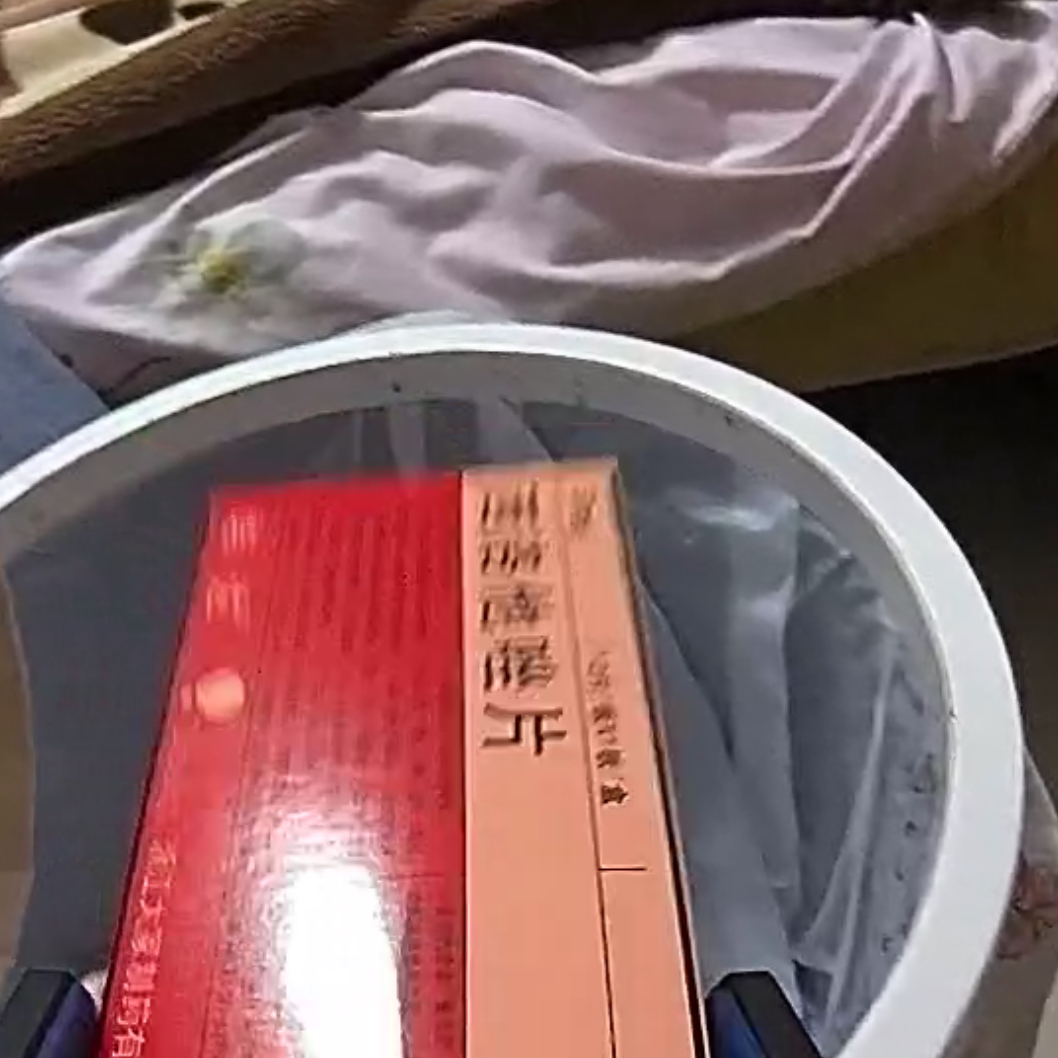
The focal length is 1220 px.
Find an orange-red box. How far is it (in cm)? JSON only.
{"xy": [395, 987], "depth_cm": 11.2}
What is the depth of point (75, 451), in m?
0.285
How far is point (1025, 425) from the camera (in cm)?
96.6
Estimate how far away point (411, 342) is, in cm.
28.2
